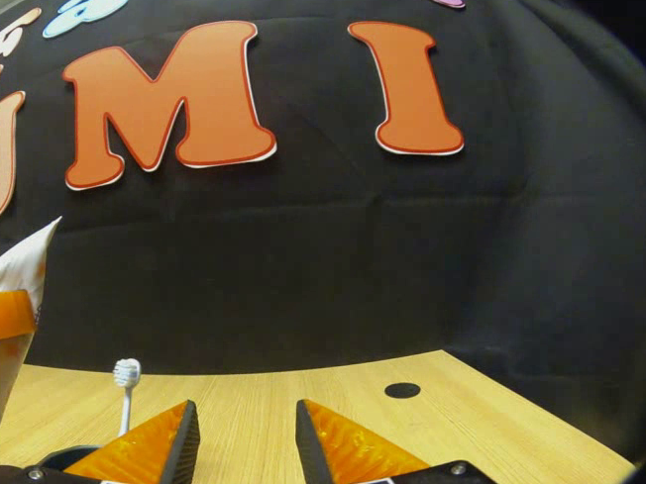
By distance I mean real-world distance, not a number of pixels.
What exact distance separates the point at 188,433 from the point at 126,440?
0.03 m

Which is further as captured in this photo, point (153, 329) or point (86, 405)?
point (153, 329)

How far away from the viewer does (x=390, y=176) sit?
48.2 centimetres

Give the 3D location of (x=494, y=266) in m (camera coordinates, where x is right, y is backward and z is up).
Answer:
(0.324, -0.526, -0.041)

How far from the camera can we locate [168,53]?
40.5 centimetres

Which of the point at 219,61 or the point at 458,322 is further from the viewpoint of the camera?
the point at 458,322

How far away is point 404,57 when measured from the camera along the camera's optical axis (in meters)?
0.47

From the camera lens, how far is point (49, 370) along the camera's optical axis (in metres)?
0.42

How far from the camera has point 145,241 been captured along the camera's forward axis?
44.2 centimetres

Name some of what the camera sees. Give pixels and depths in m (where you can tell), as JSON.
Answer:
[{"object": "counter", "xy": [446, 440], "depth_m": 0.256}, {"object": "toothbrush", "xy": [125, 379]}, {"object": "cup", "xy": [70, 453]}]

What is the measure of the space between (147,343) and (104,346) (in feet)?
0.31

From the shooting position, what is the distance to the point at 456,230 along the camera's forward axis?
50.8cm

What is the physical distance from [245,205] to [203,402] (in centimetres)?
33.8

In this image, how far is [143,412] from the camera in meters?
0.33

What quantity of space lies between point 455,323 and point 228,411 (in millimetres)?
419

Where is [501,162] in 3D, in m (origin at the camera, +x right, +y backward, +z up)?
(0.341, -0.505, 0.169)

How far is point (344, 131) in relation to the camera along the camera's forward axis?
0.46 m
